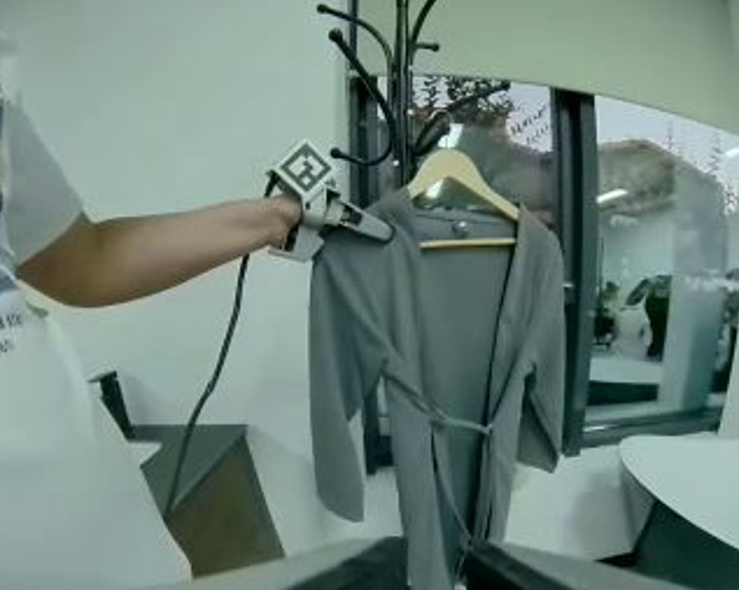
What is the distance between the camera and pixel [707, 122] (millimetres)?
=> 943 mm
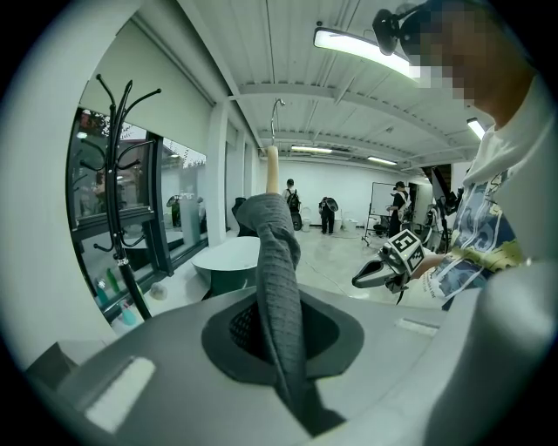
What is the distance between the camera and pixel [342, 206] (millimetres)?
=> 4669 mm
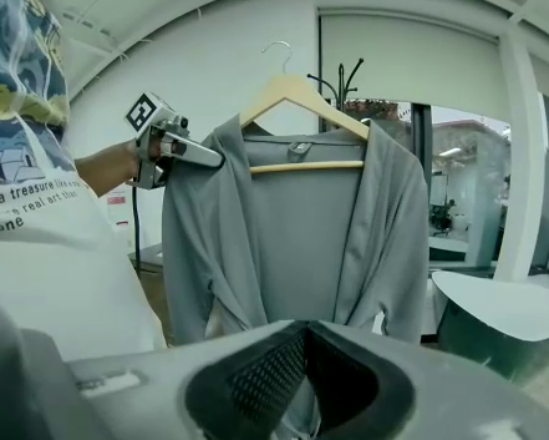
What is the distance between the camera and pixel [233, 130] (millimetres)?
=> 293 mm
